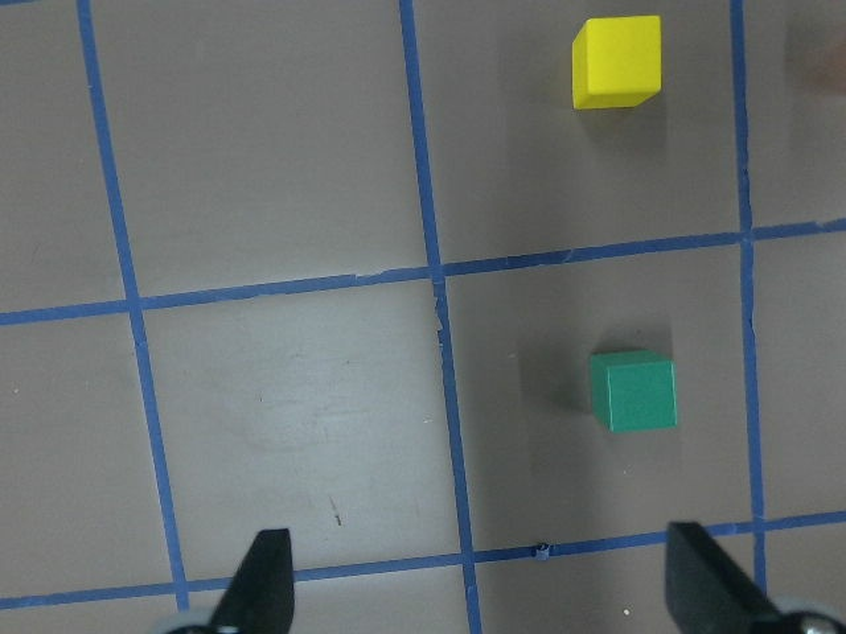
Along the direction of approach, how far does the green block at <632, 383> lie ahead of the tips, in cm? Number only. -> 27.8
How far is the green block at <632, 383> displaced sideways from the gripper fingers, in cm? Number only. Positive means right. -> 13.5
